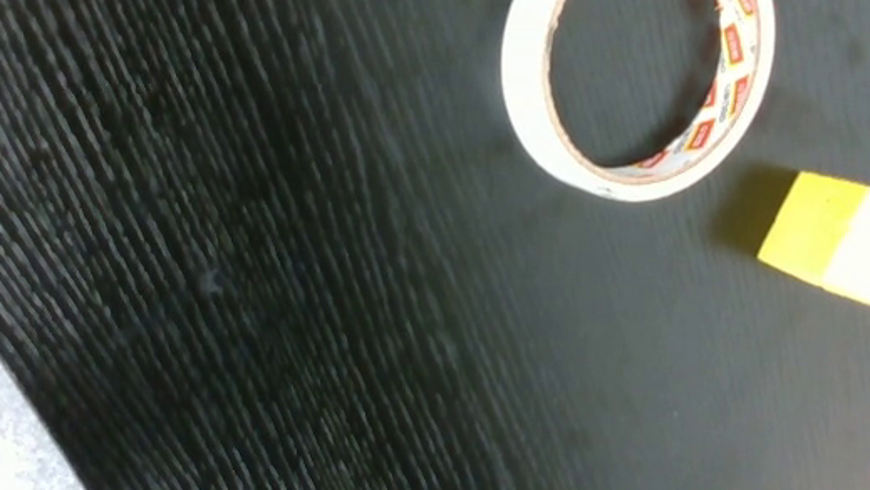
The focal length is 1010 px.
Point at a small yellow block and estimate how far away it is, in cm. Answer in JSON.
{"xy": [840, 237], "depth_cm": 39.0}
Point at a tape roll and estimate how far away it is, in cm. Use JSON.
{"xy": [698, 145], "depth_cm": 38.3}
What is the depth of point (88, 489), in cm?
33.4
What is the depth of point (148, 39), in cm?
29.7
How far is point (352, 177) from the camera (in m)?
0.338
